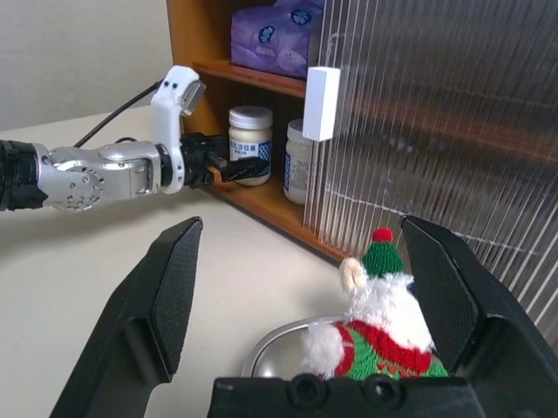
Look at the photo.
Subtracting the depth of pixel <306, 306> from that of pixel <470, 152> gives -6.6 centimeters.
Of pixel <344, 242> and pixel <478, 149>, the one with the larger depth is pixel <344, 242>.
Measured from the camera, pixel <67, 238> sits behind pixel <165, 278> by 27.7 centimeters.
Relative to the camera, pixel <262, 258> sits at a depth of 34.4 centimeters.
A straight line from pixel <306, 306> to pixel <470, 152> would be 17.1 centimeters long.
